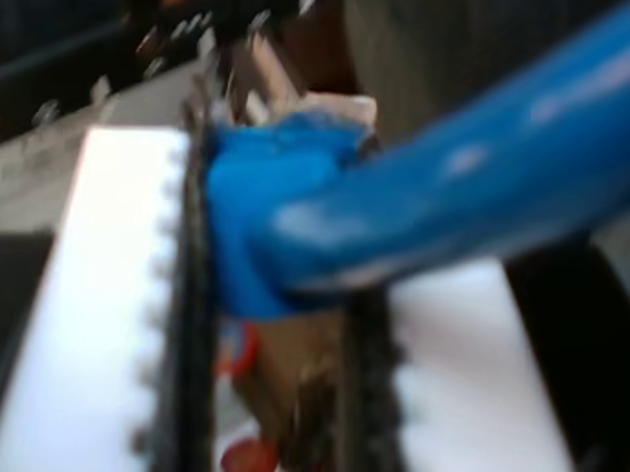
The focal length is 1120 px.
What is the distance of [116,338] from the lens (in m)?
0.081

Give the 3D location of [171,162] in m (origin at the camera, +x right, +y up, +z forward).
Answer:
(-0.013, 0.007, 0.101)

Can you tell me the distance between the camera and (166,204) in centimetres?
9.5

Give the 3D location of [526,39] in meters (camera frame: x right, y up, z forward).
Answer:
(0.182, 0.169, 0.961)

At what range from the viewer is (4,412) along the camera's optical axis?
2.96 inches

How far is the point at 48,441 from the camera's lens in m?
0.073

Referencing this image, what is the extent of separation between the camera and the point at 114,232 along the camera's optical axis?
0.092m

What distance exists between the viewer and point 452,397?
77 mm

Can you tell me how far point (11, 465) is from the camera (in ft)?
0.234

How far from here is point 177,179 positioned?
9.9 cm

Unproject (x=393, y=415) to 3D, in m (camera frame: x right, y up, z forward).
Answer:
(0.005, -0.012, 0.076)

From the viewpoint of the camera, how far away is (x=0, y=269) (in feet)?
0.289
